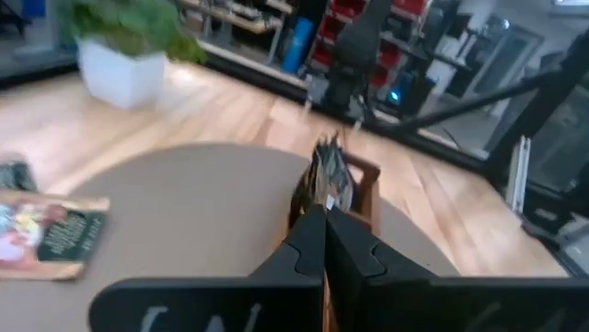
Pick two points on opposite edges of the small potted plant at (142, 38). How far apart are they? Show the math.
Actual size ≈ 12.1 cm
Edge pixels: (78, 61), (180, 25)
Size in pixels = √((180 − 78)² + (61 − 25)²) = 108 px
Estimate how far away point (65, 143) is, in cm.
27.5
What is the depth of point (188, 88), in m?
0.476
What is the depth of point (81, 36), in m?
0.308
